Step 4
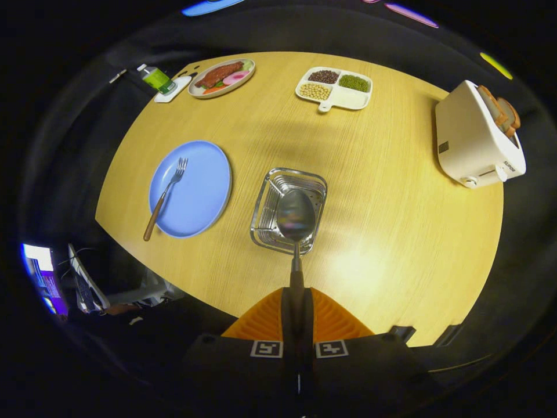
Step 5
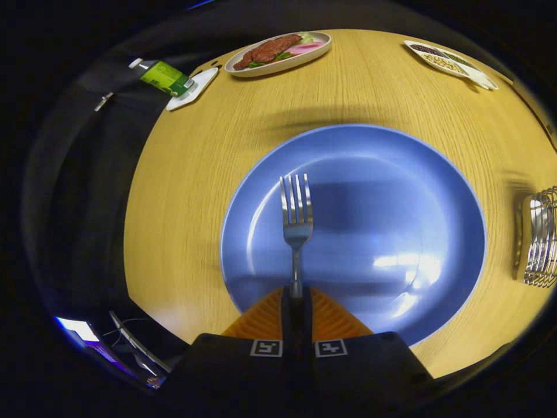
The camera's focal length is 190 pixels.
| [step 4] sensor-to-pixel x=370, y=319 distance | 23.9 centimetres |
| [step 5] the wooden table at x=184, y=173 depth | 25.2 centimetres |
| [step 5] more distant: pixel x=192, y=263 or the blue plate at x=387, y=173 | pixel x=192, y=263 |
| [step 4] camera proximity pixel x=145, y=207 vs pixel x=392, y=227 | pixel x=392, y=227 |
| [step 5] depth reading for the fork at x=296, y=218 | 15.5 centimetres |
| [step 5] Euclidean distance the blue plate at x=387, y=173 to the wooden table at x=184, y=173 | 25.7 centimetres |
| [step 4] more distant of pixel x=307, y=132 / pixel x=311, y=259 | pixel x=307, y=132 |
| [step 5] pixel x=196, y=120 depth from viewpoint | 27.9 centimetres |
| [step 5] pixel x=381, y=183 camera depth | 13.5 centimetres |
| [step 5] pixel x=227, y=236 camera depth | 15.4 centimetres |
